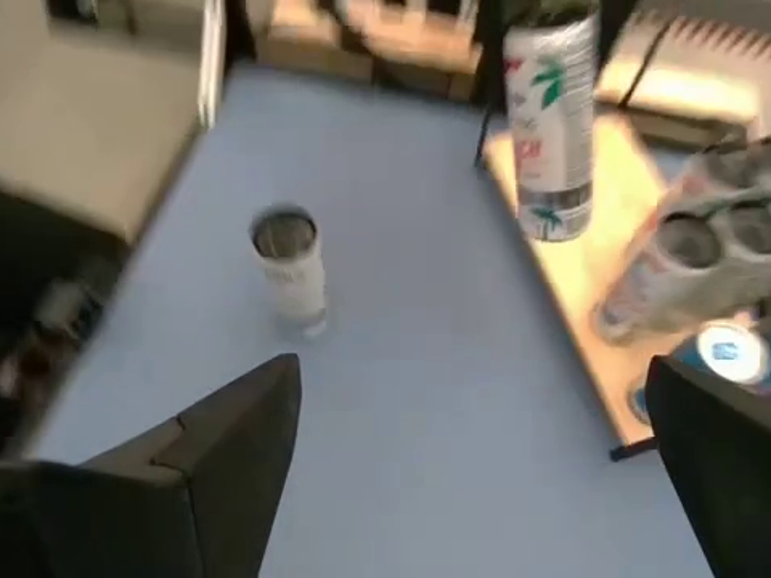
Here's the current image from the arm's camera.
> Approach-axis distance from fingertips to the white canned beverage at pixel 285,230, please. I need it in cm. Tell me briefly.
Around 32 cm forward.
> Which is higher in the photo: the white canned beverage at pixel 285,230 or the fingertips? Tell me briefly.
The white canned beverage at pixel 285,230 is higher in the photo.
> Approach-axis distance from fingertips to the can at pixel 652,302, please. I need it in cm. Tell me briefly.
Around 32 cm forward.
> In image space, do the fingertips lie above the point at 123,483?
Yes.
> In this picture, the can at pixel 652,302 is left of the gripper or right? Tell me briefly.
It's right for the can at pixel 652,302.
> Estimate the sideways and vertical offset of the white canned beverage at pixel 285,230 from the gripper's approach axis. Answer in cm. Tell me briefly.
You'd move 13 cm to the left and 5 cm down.
